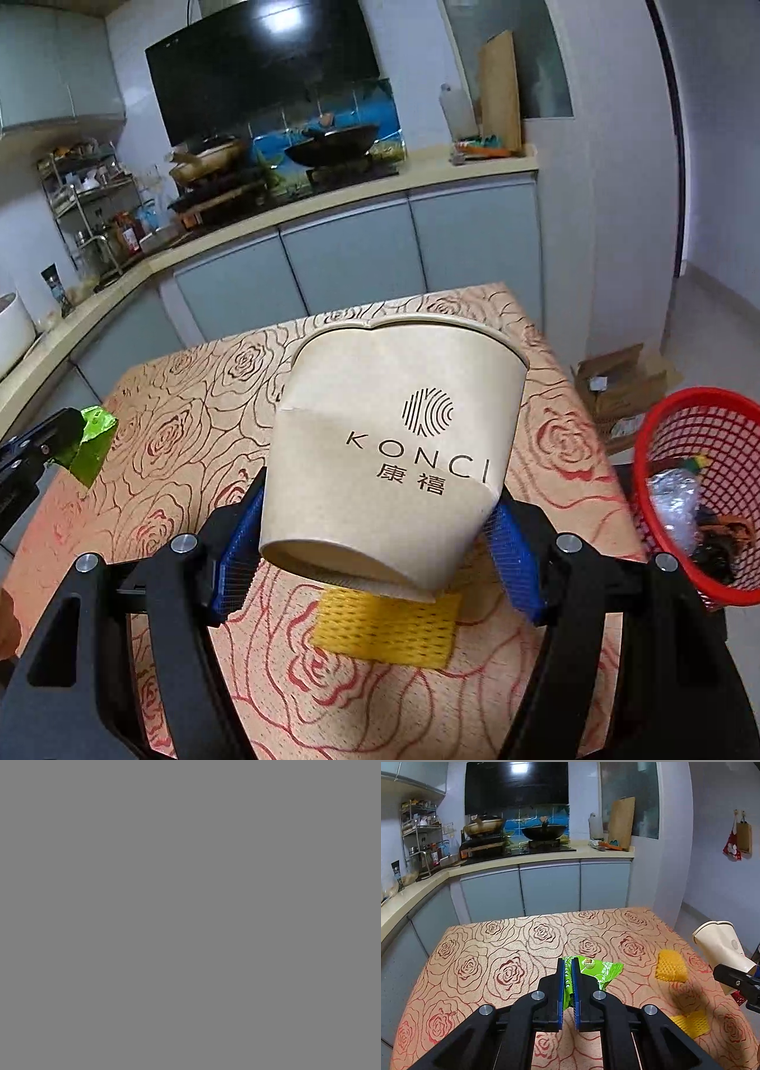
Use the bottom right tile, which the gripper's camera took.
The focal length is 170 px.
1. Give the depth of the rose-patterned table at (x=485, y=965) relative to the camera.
That's 29.4 centimetres.
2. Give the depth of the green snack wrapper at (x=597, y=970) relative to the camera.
That's 12.2 centimetres.
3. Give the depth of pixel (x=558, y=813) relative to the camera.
That's 125.2 centimetres.
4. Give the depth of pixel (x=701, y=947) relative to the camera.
That's 15.1 centimetres.
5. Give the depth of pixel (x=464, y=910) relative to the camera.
That's 87.6 centimetres.
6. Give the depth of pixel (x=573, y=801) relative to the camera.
That's 122.8 centimetres.
